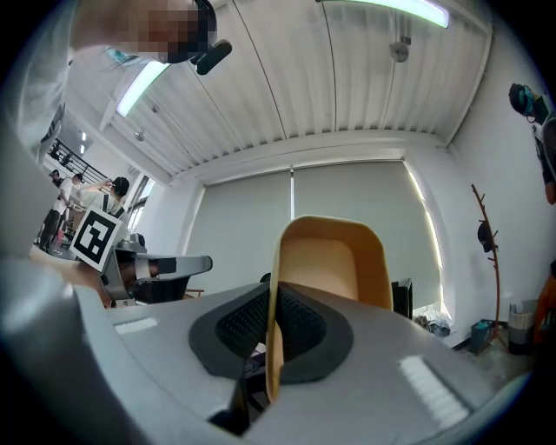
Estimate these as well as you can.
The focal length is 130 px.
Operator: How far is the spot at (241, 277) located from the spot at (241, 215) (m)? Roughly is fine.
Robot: 0.8
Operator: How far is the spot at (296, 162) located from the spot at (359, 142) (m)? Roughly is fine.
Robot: 0.9
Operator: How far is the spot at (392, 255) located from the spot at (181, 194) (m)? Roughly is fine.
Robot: 3.4
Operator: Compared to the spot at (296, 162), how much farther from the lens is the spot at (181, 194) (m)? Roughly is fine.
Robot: 0.4
